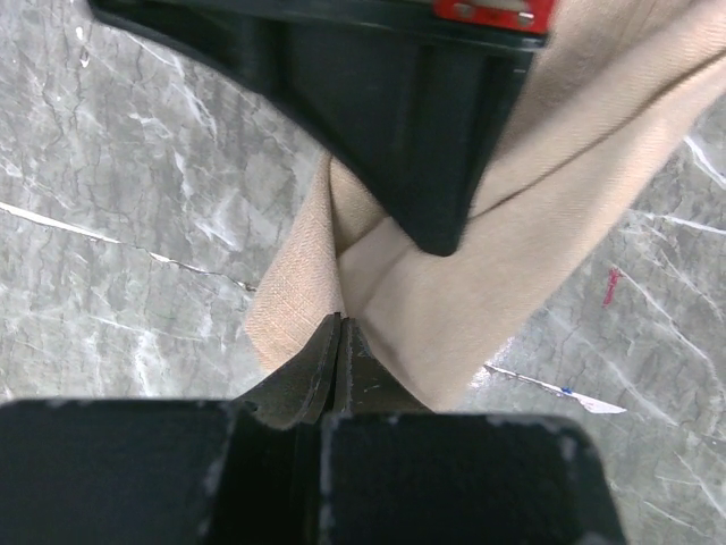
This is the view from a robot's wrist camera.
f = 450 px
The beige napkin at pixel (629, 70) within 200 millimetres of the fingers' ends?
yep
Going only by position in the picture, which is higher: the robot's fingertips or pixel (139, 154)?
pixel (139, 154)
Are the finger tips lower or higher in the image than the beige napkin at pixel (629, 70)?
lower
